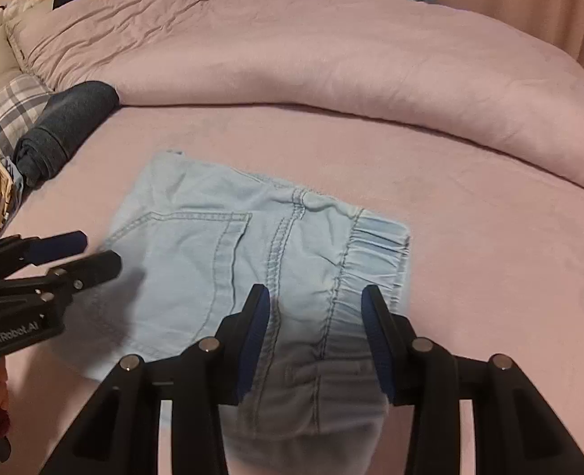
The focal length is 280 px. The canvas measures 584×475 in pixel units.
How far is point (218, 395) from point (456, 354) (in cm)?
15.7

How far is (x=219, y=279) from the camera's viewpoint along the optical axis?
0.158 metres

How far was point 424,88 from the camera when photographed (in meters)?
0.242

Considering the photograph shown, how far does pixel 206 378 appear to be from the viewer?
2.54 inches

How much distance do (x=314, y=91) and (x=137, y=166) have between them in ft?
0.767

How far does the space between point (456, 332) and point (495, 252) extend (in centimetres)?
8.4

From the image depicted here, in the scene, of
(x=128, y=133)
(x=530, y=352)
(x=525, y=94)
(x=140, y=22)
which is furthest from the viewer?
(x=140, y=22)

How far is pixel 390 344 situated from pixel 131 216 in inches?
8.05

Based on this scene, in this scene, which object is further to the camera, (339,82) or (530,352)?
(339,82)

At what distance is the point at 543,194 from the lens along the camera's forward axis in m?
0.211

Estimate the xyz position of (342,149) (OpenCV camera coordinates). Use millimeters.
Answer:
(51, -91, 271)

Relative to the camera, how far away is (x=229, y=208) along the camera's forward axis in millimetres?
185

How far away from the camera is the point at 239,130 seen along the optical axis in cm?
31.0

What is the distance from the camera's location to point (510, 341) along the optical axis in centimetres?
14.2

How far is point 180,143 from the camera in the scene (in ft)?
1.017

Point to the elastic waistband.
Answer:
(376,253)

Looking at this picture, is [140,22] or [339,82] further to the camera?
[140,22]

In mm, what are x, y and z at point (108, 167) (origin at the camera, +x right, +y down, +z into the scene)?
(-251, -90, 303)
